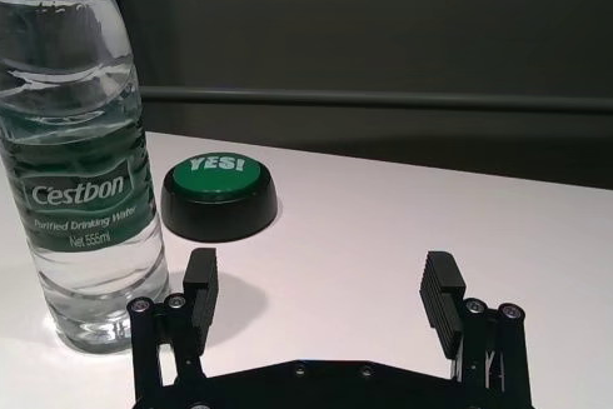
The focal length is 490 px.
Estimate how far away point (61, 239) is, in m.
0.215
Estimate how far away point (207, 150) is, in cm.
48.6
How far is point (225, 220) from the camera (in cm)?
33.7
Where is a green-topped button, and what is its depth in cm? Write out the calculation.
Position in the image: (219, 196)
Edge pixels: (162, 197), (275, 197)
Size in the image = 275 - 162 = 113 px
Real size ≈ 8.3 cm
Depth = focal length × real size / size in the image = 490 × 8.3 / 113 = 36.0 cm
